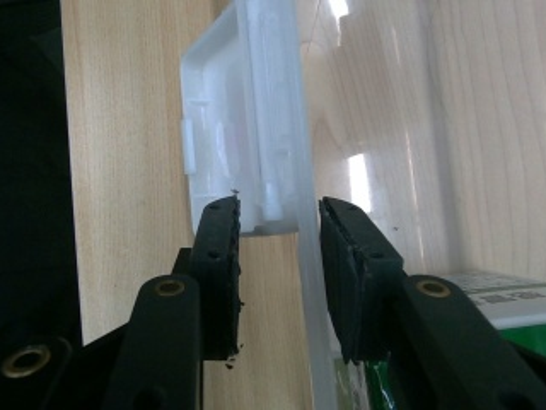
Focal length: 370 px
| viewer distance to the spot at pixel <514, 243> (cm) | 18.2 |
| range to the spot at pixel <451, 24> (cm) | 18.9 |
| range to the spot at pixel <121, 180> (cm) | 18.1 |
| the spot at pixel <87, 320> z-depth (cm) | 17.6 |
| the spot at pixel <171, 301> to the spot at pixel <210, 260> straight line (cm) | 1.3 |
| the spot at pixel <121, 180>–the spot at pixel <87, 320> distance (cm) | 7.1 |
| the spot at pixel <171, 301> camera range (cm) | 6.6 |
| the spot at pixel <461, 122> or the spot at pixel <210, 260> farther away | spot at pixel <461, 122> |
